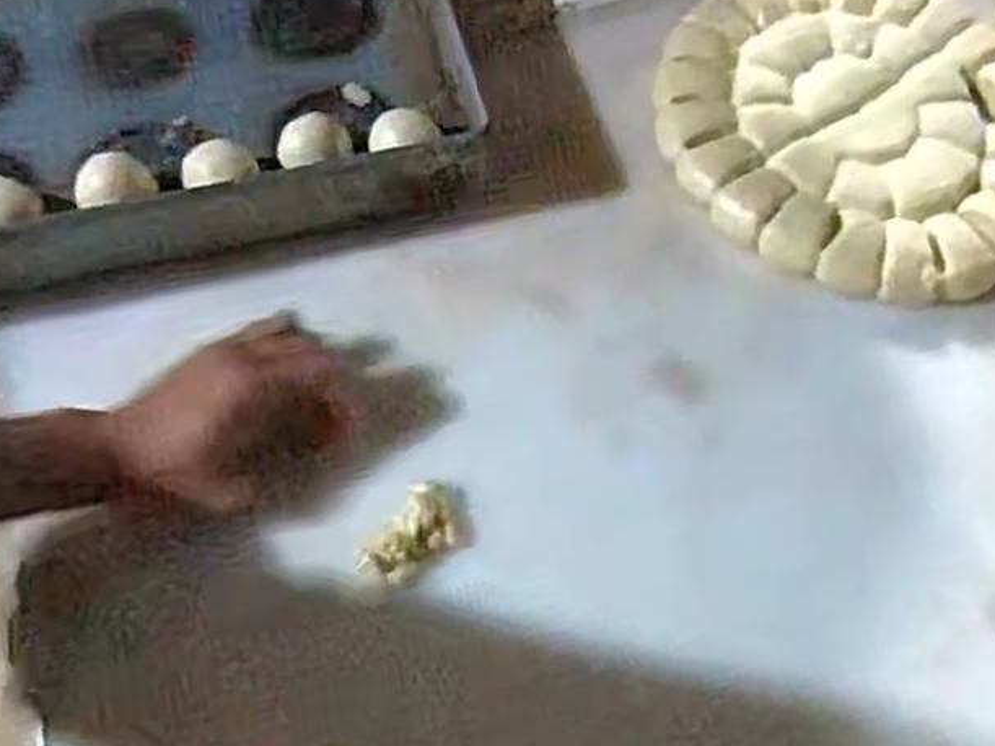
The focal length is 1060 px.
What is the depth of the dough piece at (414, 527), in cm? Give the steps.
Edges: (458, 488), (381, 586)
Actual span ≈ 6.5 cm
Span in the image = √((458 − 381)² + (586 − 488)²) = 125 px
Distance from the camera = focal length × actual span / span in the image = 1060 × 6.5 / 125 = 55.1 cm
